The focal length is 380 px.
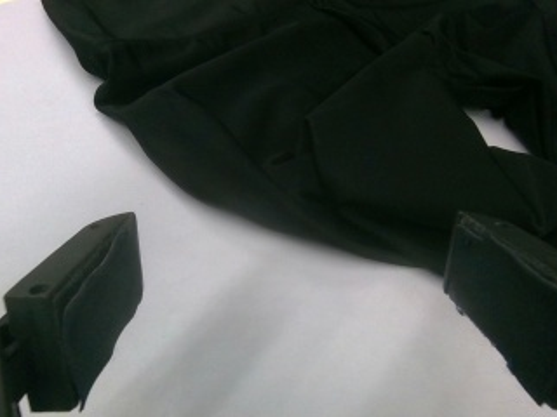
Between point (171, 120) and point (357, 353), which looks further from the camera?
point (171, 120)

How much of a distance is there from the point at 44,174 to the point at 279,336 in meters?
0.131

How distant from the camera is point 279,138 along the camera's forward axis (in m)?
0.185

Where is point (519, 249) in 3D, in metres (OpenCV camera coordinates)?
(0.048, 0.008, 0.078)

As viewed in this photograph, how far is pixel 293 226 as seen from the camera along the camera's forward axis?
0.560ft

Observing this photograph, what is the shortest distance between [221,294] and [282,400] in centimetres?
4.5

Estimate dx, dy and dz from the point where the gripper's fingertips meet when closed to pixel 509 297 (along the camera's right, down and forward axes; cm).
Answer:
(4.3, 1.2, -3.4)

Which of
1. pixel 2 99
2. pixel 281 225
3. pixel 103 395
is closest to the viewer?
pixel 103 395

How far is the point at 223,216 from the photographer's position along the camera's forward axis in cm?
17.1

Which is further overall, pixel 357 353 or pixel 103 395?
pixel 357 353

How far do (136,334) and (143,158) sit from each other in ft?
0.284

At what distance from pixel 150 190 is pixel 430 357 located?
0.138 metres

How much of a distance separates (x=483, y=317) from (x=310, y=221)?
0.294ft

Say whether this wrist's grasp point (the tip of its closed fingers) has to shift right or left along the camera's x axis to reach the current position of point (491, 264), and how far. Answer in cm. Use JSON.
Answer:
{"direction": "right", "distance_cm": 4.2}

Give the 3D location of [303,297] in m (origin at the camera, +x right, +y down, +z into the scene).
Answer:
(0.010, 0.037, 0.155)

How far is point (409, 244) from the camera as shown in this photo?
0.166m

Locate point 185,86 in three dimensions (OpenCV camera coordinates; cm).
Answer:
(-4.8, -6.3, 19.2)

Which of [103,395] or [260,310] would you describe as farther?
[260,310]

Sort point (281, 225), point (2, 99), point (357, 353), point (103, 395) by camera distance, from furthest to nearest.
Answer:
1. point (2, 99)
2. point (281, 225)
3. point (357, 353)
4. point (103, 395)

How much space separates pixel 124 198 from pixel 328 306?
10.2cm

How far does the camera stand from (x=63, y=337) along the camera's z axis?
0.203 ft

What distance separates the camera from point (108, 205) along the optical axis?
0.166 m

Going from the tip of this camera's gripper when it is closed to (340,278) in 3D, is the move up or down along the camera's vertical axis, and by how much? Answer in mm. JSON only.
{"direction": "down", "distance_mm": 23}

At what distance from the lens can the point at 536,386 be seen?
74mm

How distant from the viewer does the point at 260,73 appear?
0.208 metres

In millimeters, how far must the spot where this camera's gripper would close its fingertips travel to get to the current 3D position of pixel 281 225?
58

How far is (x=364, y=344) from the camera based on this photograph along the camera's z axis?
14.8 cm
